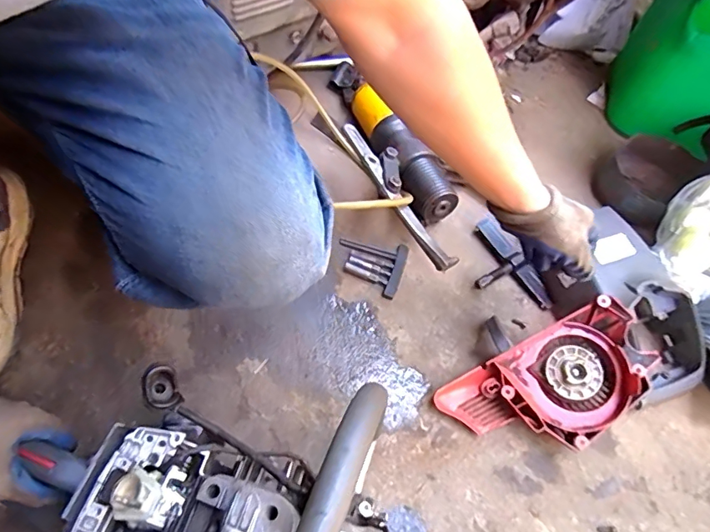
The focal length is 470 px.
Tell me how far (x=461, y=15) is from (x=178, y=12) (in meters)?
0.188

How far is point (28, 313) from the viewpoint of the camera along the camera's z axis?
0.533 m

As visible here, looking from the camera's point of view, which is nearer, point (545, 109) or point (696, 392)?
point (696, 392)

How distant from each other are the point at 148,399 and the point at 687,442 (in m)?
0.602

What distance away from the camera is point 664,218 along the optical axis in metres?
0.660

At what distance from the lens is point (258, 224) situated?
0.265 m

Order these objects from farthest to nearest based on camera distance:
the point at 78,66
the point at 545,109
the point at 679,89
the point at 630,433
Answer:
the point at 545,109 → the point at 679,89 → the point at 630,433 → the point at 78,66

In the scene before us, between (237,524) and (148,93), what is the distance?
297 millimetres

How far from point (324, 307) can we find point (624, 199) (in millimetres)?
471

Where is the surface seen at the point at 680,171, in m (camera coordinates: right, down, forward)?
(0.478, -0.139, 0.716)

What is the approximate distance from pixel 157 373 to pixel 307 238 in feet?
0.714

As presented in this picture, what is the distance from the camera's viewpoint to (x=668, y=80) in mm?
704

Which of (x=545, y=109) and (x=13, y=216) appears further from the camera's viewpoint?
(x=545, y=109)

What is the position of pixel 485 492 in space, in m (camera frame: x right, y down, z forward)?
(0.141, 0.248, 0.521)

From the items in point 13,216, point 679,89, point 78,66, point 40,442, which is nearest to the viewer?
point 78,66

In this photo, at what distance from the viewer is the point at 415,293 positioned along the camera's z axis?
2.067 feet

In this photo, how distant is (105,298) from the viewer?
56.7 cm

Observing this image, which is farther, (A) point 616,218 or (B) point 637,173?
(B) point 637,173

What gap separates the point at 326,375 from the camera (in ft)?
1.846

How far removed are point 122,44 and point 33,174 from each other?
413mm

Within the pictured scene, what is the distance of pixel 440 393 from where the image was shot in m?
0.549

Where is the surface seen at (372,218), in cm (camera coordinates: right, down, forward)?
(2.4, -6.9, 67.5)

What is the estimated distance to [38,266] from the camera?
55.5 cm
